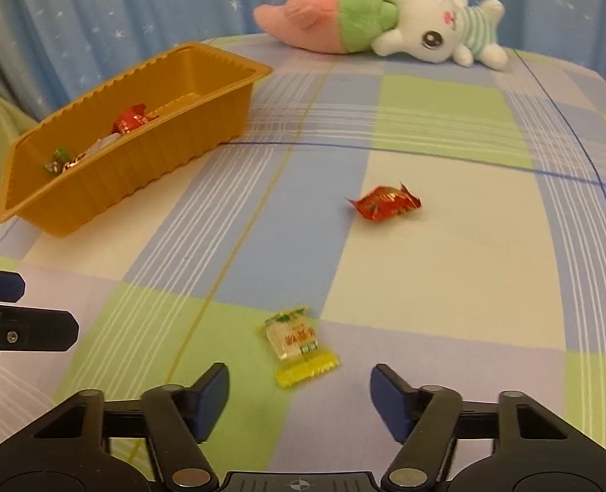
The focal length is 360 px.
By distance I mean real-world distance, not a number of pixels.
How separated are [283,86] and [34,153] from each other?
1.051ft

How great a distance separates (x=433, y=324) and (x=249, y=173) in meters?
0.195

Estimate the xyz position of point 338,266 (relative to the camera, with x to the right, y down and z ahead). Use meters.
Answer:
(0.022, 0.012, 0.227)

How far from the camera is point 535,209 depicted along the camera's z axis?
240 millimetres

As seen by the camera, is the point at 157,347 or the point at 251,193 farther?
the point at 251,193

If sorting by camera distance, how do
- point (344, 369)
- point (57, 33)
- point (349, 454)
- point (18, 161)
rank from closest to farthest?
1. point (349, 454)
2. point (344, 369)
3. point (18, 161)
4. point (57, 33)

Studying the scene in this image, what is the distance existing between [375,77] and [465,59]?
141mm

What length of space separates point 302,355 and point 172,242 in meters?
0.140

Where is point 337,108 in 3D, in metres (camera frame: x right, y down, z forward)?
(0.036, -0.145, 0.369)

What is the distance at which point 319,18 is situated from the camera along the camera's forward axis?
1.374ft

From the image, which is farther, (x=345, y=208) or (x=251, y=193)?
(x=251, y=193)

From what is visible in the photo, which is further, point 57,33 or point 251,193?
point 57,33

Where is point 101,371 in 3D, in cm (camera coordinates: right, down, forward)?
(-12.4, 7.4, 19.4)

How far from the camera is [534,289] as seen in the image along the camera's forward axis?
195 millimetres

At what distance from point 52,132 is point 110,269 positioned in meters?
0.252

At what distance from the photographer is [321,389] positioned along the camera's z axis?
6.85 inches

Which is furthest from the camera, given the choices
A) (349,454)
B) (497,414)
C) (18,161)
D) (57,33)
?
(57,33)

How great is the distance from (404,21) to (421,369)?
1.442 feet

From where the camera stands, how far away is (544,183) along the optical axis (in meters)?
0.259

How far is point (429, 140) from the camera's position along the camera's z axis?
0.311m

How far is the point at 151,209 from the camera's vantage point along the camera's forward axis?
0.295m

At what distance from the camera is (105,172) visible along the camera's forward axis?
0.273 meters

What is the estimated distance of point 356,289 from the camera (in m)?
0.214
